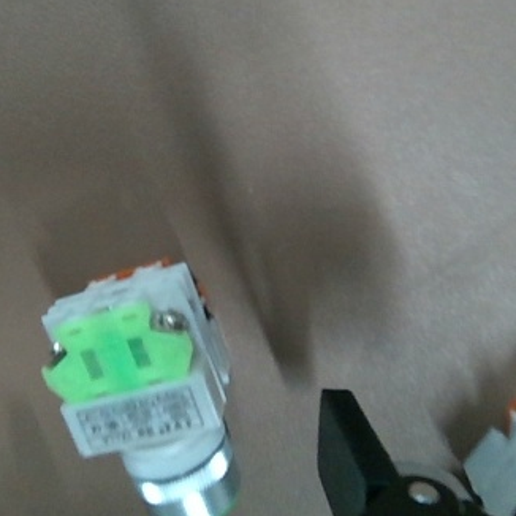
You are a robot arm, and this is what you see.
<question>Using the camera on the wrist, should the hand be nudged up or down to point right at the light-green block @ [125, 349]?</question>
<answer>I'd say up.</answer>
